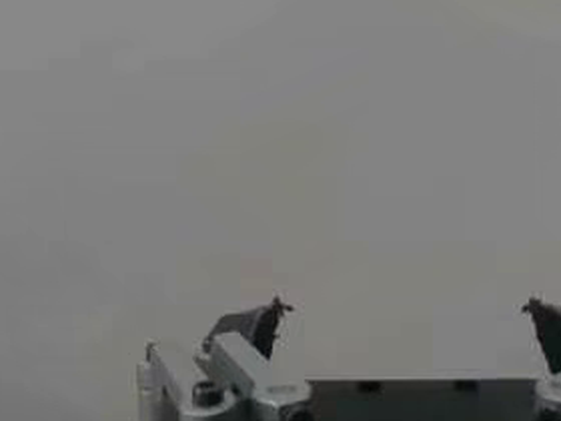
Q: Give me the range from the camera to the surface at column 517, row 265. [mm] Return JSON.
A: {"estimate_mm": 615}
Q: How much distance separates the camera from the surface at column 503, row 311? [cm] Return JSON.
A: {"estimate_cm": 61.9}
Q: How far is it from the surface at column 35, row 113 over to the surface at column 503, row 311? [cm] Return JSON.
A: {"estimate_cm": 50.3}
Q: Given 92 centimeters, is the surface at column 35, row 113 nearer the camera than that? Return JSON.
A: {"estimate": true}
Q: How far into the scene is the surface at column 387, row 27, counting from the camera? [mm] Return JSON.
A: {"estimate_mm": 623}
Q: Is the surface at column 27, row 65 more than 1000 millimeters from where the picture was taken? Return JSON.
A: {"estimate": false}
